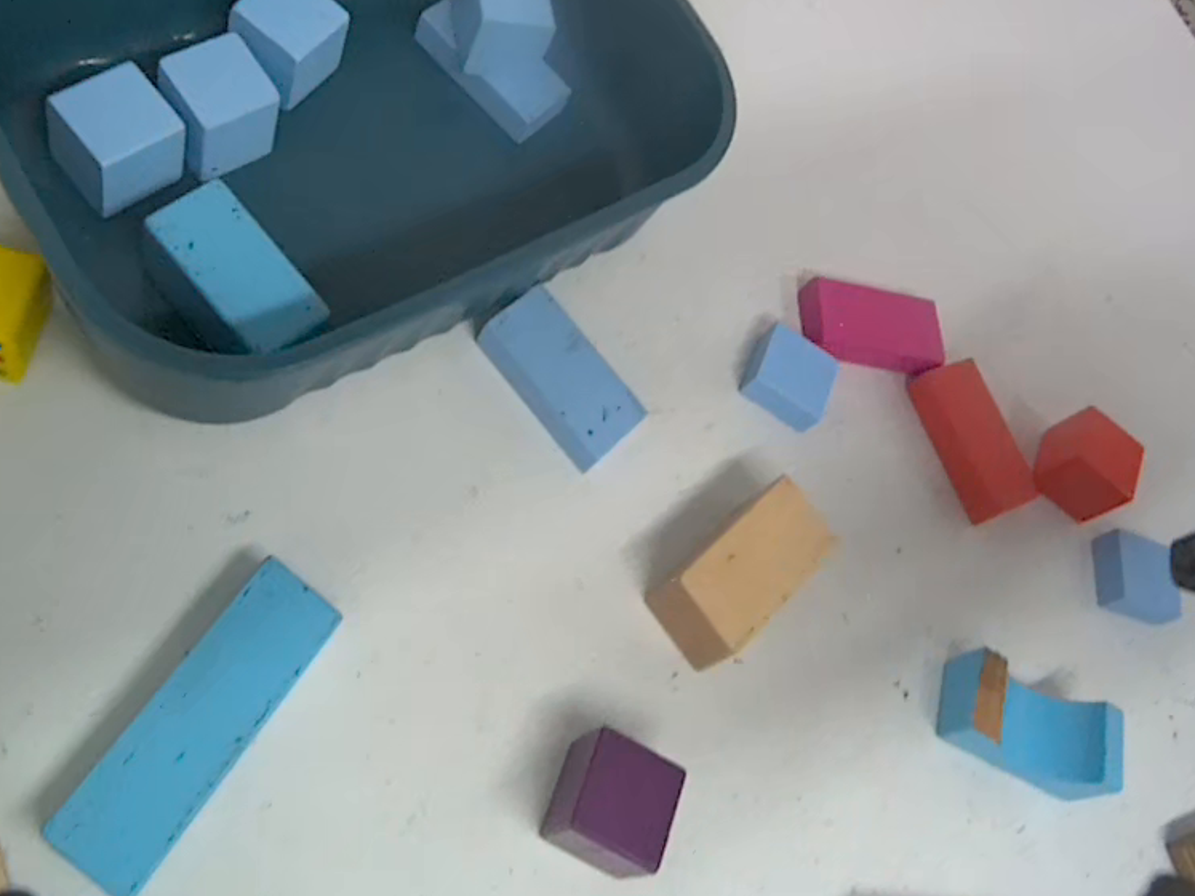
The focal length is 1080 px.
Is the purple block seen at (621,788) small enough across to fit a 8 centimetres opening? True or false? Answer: true
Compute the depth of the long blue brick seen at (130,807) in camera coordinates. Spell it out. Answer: twenty-eight centimetres
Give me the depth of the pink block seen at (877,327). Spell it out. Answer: forty-five centimetres
